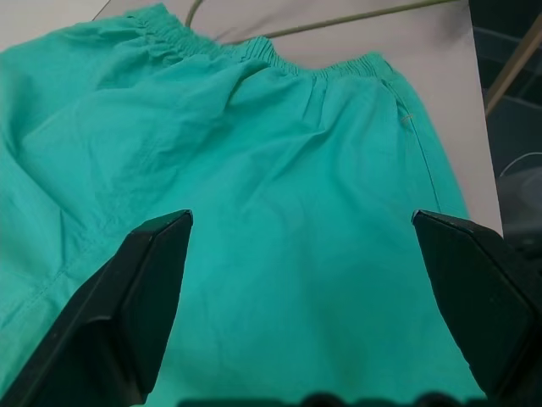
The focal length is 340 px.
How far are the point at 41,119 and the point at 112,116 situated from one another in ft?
0.206

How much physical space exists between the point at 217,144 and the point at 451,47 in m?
0.225

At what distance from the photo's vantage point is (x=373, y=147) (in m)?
0.226

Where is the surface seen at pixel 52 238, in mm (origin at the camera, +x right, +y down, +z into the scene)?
(-131, 21, 196)

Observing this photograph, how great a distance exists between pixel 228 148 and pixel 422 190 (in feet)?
0.423

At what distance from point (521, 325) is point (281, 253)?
0.136 m

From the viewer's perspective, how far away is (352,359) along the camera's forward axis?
16.3 cm

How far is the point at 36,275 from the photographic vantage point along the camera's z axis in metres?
0.184

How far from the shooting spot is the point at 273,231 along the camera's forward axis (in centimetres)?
19.7

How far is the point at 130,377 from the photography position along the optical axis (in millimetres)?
66

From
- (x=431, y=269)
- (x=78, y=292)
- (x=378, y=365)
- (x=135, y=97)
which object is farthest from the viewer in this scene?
(x=135, y=97)

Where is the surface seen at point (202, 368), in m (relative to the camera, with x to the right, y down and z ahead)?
(-0.034, 0.081, 0.162)

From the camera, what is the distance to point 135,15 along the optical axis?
27.2 cm

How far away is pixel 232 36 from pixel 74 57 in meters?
0.138

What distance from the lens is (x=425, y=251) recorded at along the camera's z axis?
0.101 metres

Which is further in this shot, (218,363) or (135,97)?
(135,97)

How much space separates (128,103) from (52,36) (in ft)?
0.425

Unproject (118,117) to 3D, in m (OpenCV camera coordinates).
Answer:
(-0.108, -0.061, 0.232)

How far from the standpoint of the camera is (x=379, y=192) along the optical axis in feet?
0.685

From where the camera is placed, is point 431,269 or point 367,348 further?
point 367,348

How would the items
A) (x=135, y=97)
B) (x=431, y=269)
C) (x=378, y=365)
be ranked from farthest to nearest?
(x=135, y=97) > (x=378, y=365) > (x=431, y=269)

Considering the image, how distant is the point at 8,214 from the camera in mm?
205
